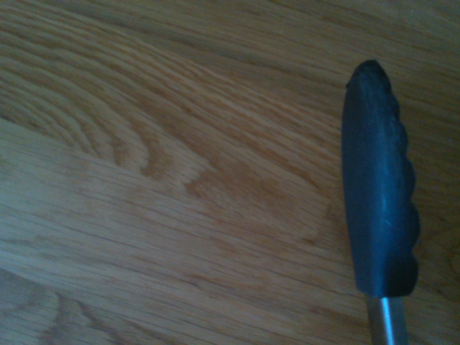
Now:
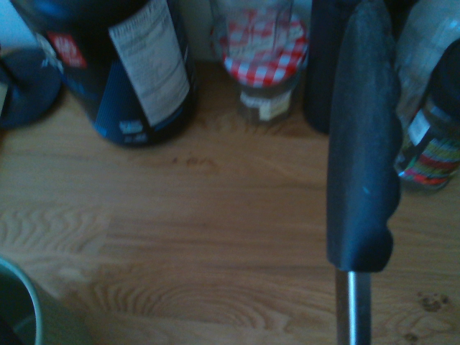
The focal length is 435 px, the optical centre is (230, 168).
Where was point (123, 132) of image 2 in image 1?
out of view
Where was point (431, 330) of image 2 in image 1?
out of view
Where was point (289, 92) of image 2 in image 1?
out of view
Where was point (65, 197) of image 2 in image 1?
out of view
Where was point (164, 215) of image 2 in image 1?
out of view
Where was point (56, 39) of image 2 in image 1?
out of view
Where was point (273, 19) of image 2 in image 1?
out of view
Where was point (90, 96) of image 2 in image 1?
out of view
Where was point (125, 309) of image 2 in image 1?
out of view
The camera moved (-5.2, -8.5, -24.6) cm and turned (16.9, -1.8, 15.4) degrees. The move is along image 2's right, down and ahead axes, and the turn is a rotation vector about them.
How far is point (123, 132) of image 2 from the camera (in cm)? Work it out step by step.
Match in image 1: out of view, so can't triangulate
Estimated depth ≈ 47.2 cm
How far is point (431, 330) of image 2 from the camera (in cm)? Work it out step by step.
Match in image 1: out of view, so can't triangulate
Estimated depth ≈ 40.3 cm
